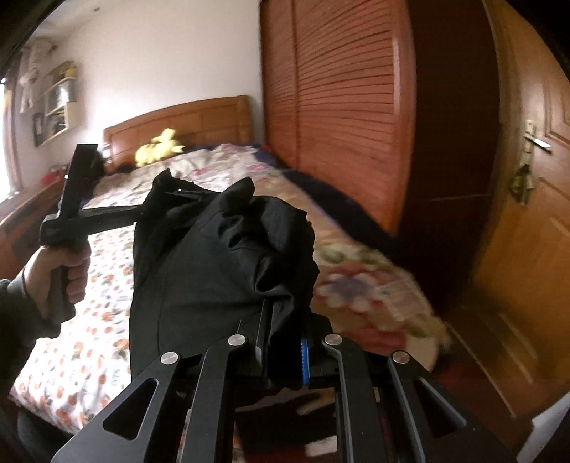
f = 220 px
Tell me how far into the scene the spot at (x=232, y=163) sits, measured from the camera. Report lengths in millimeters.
1360mm
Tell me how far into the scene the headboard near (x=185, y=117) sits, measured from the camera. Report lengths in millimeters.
1628mm
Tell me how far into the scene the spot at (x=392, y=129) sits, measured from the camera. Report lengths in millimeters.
412mm
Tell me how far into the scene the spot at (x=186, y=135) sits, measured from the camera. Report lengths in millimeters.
1686mm
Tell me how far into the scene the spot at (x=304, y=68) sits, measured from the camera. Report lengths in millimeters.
734mm
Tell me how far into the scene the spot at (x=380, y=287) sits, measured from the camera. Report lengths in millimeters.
331mm
